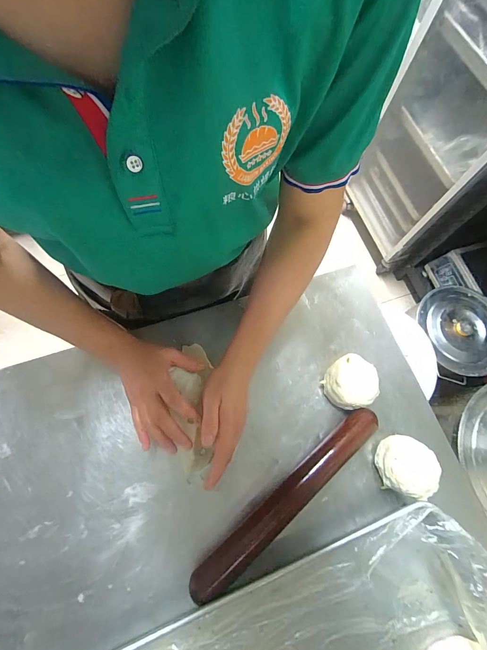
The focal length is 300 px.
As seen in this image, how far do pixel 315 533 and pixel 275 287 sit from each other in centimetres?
33.9

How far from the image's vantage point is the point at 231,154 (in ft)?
0.607

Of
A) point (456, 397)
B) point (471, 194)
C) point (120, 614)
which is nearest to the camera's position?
point (120, 614)

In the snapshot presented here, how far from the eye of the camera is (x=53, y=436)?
17.06 inches

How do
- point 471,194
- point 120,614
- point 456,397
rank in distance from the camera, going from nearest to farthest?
point 120,614 → point 456,397 → point 471,194

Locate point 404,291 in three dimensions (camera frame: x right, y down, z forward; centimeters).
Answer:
(82.3, -16.9, 152.5)

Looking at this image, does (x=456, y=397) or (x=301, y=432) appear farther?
(x=456, y=397)

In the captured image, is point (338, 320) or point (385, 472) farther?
point (338, 320)

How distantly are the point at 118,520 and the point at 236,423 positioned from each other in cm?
21.1

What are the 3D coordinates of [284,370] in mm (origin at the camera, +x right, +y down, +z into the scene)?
(67, 73, 481)

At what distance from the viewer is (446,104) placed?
96.0 centimetres

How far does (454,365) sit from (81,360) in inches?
44.09

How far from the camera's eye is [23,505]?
406 millimetres

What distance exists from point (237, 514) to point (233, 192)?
1.310ft

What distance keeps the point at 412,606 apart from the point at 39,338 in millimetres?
1631

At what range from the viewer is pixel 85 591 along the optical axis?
0.383 metres

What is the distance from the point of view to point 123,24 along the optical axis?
152 mm

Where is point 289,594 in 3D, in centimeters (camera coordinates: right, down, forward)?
(5.8, 33.8, 37.7)

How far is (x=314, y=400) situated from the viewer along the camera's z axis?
0.466 meters

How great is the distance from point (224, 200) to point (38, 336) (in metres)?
1.573

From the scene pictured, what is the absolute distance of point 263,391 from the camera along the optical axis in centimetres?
47.4

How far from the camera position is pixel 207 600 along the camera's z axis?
0.362m
